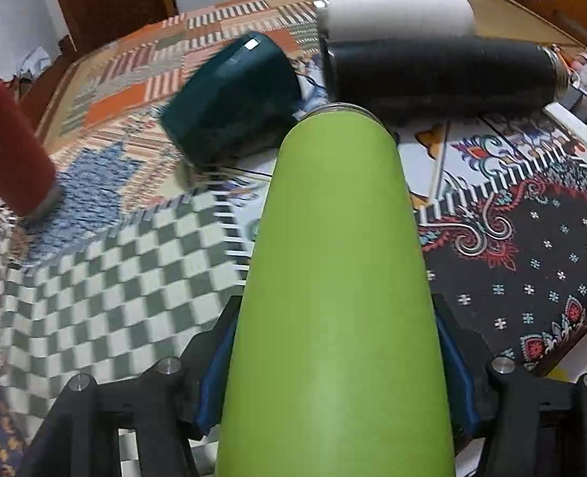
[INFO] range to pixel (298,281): 85 millimetres
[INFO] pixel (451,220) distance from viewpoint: 172 millimetres
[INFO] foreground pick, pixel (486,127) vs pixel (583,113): Pixel (486,127)
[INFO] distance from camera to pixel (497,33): 723 millimetres
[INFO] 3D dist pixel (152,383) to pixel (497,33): 1141 millimetres
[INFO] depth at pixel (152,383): 71 millimetres
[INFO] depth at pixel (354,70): 181 millimetres
